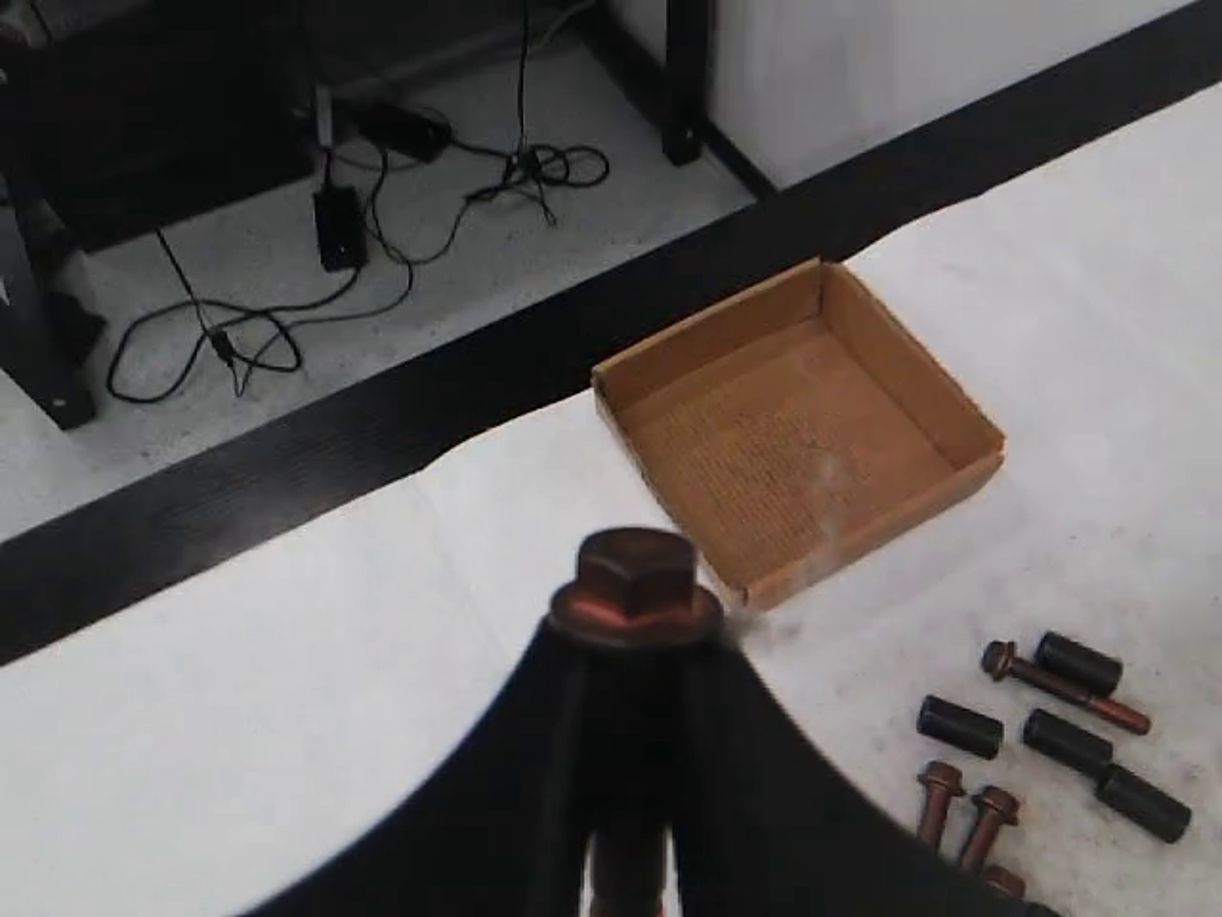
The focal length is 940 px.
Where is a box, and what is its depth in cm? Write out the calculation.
Pixel: (896, 373)
Opposite edges: (660, 500), (925, 349)
Apparent span = sqrt((925 - 660)**2 + (500 - 349)**2) = 305 px
True span ~ 16.2 cm
Depth = focal length * true span / apparent span = 940 * 16.2 / 305 = 49.9 cm
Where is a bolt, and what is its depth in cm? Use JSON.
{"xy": [634, 579], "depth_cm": 10.3}
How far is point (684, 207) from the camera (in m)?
1.58
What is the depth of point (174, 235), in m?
1.61
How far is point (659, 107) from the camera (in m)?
1.65
